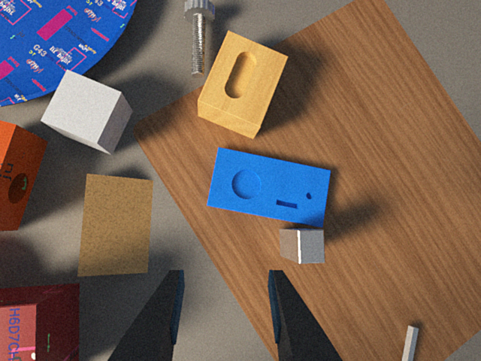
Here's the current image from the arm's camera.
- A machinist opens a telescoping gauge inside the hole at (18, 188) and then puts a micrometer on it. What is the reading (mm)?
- about 26 millimetres
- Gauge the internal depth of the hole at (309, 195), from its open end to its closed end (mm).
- about 5 millimetres
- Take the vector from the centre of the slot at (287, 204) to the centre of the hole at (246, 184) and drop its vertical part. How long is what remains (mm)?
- about 41 millimetres
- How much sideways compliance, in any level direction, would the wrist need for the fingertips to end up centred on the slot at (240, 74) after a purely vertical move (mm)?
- about 145 millimetres
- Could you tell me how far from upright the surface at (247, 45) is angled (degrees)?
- about 90°
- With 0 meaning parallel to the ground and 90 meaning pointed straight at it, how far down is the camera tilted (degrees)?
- about 80°
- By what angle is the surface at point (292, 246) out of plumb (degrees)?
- about 0°
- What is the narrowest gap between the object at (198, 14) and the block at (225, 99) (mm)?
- about 8 millimetres
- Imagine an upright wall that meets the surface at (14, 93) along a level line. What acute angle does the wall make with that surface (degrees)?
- about 62°
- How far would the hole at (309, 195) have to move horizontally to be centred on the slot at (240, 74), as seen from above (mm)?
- about 120 millimetres
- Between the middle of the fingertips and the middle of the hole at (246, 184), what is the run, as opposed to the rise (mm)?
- about 62 millimetres
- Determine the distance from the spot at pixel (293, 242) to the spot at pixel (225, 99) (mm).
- about 128 millimetres
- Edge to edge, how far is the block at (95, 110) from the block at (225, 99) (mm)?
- about 60 millimetres
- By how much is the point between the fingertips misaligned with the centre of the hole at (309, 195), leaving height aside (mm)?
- about 100 millimetres
